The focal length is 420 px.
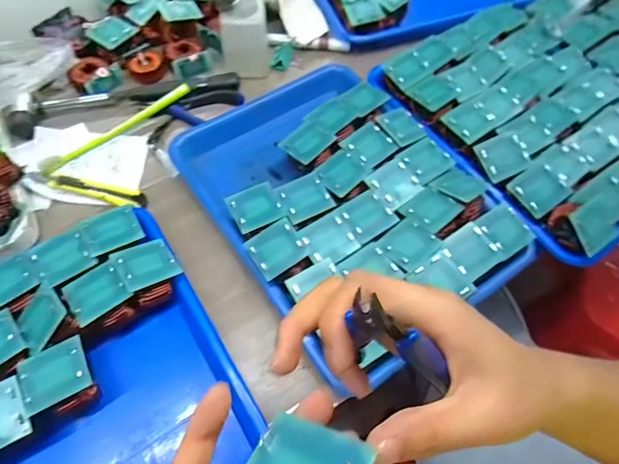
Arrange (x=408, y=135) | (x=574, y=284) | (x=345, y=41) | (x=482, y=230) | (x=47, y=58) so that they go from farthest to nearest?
(x=574, y=284)
(x=345, y=41)
(x=47, y=58)
(x=408, y=135)
(x=482, y=230)

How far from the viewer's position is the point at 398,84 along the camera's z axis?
1.654ft

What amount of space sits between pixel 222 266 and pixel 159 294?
8.1 centimetres

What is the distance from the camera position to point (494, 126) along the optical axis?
46.6 cm

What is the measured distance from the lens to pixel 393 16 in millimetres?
612

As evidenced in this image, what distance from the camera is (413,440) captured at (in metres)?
0.149

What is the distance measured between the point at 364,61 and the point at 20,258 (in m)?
0.484

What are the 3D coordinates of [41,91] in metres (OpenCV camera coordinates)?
(-0.340, -0.179, 0.531)

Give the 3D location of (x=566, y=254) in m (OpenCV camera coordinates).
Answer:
(0.251, 0.022, 0.409)

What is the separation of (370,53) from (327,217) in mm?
317

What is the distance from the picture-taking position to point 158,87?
55.2 centimetres

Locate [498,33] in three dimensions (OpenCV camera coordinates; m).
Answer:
(0.256, -0.269, 0.568)

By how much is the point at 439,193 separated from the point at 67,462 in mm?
434

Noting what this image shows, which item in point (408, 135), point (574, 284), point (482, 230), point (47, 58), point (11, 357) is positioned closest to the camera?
point (11, 357)

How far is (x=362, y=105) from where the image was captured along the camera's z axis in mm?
472

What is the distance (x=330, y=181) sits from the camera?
16.25 inches

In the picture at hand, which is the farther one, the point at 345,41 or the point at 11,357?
the point at 345,41

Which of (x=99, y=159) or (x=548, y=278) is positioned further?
(x=548, y=278)

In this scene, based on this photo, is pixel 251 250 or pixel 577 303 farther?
pixel 577 303

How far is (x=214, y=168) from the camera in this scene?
0.470 metres

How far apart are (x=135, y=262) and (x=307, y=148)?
0.204 m

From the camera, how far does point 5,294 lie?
1.155 feet

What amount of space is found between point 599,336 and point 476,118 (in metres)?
0.459
